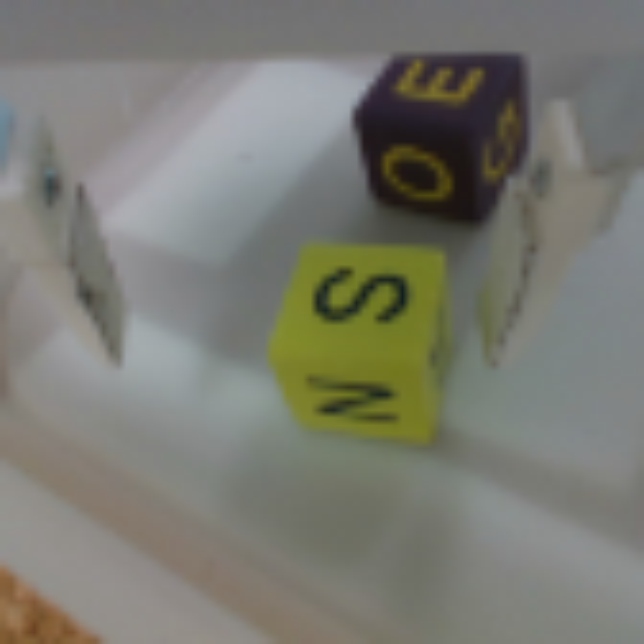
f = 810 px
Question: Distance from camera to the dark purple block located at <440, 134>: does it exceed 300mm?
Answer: No.

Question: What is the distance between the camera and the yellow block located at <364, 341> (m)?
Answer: 0.17m.

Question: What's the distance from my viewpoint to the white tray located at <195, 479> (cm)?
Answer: 20cm.

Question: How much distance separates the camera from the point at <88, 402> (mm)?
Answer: 216mm.

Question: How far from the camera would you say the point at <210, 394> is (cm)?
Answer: 21cm.

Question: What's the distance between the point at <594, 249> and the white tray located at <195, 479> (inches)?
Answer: 5in.

